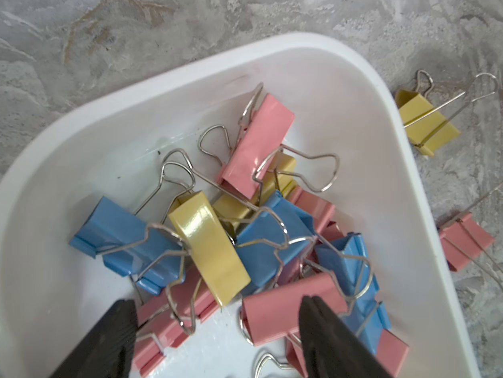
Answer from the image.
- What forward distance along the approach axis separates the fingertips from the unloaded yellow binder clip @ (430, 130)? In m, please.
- About 0.121m.
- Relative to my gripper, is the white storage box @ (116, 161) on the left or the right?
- Left.
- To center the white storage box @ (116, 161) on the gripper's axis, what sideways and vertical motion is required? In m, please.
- Left: 0.051m, up: 0.023m.
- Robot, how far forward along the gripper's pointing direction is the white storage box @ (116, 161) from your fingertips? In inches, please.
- About 2.3in.
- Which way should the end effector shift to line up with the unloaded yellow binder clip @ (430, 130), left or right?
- Right.
